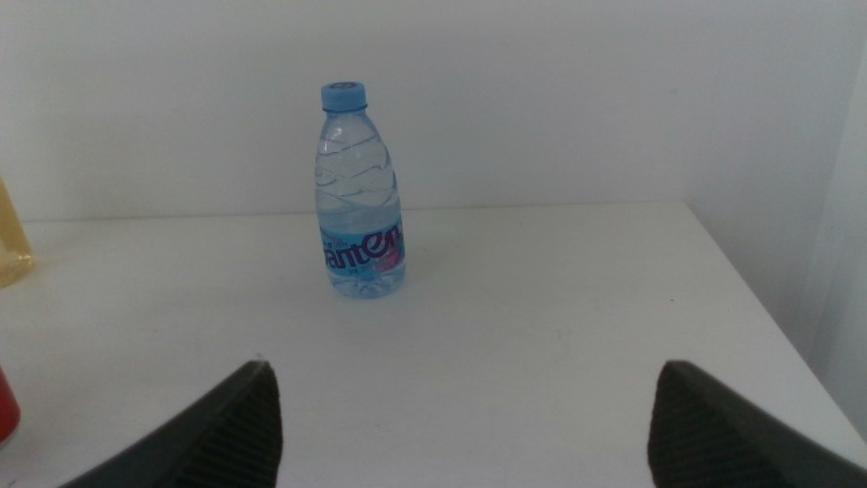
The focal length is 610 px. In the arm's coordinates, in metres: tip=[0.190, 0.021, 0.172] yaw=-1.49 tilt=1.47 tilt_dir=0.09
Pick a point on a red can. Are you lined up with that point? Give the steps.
Red can: at (10, 412)
Where the gripper would land if lowered vertically: below the image
Offset right in the image ≈ -0.265 m
Offset up in the image ≈ 0.189 m
Image right, in the arm's axes = (cos(yaw), sin(yaw)) = (cos(-1.49), sin(-1.49)) = (0.081, -0.997)
Image up, in the arm's axes = (-sin(yaw), cos(yaw)) = (0.997, 0.081)
Move = offset right × image right + offset up × image up = -0.265 × (0.081, -0.997) + 0.189 × (0.997, 0.081) = (0.167, 0.280) m
Goal = tip + move = (0.190, 0.021) + (0.167, 0.280) = (0.357, 0.301) m
Distance to move = √(0.167² + 0.280²) = 0.326 m
Lined up (within 0.02 m)? 0.326 ≥ 0.02, so no
